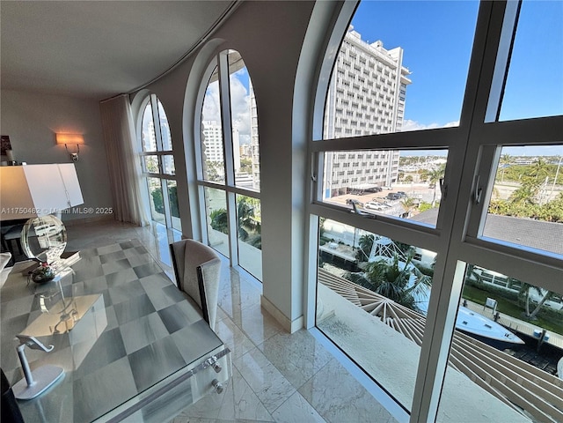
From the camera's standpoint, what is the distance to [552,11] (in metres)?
0.77

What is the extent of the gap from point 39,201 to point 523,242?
227 cm

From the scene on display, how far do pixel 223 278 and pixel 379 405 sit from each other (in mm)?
1999

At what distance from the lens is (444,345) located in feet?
3.61

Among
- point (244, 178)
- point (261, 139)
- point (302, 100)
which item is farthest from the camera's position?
point (244, 178)

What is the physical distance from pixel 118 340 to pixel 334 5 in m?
2.10

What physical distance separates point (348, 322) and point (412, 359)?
1.68 ft

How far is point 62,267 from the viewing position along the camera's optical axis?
154cm

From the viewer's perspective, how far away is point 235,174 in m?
2.77

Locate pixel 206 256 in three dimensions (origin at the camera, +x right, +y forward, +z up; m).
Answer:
(-0.48, 1.43, -0.29)

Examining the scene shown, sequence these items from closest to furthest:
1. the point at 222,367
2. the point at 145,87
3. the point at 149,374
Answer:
the point at 149,374 → the point at 222,367 → the point at 145,87

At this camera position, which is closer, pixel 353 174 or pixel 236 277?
pixel 353 174

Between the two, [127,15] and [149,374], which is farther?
[127,15]

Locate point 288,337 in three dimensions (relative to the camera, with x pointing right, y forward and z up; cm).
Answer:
(6, 192, -109)

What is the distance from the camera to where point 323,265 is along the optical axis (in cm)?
192

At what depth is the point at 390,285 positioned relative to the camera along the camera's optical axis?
57.8 inches

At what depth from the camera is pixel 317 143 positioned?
1610mm

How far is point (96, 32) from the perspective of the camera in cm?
221

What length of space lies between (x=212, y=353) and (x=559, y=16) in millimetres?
1746

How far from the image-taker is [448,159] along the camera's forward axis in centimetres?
99

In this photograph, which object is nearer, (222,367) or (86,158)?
(222,367)

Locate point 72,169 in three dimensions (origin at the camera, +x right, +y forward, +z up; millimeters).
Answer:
(-1408, 1504, 282)

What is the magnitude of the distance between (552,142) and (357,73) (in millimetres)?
1021
